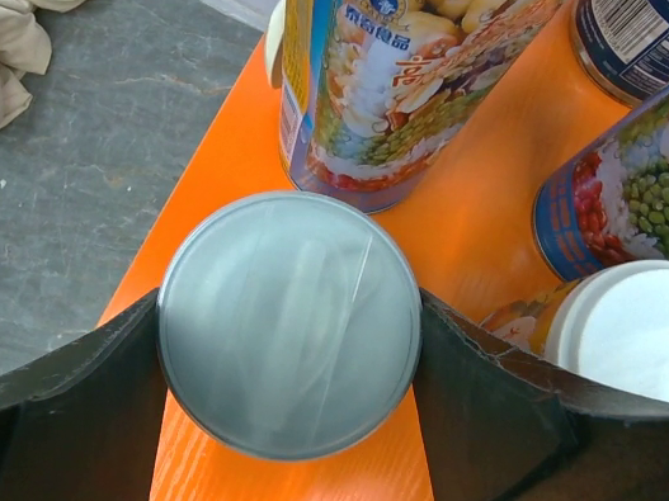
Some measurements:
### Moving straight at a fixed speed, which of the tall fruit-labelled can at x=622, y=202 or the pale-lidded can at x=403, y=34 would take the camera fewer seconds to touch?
The pale-lidded can.

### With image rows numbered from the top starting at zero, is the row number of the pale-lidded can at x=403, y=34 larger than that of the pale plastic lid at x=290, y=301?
No.

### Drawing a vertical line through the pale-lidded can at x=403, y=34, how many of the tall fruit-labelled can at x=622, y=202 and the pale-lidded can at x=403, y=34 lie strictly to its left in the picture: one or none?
None.

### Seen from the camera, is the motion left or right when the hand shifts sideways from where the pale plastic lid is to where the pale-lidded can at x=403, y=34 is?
Right.

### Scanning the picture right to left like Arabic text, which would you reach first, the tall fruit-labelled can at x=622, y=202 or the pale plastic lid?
The tall fruit-labelled can.

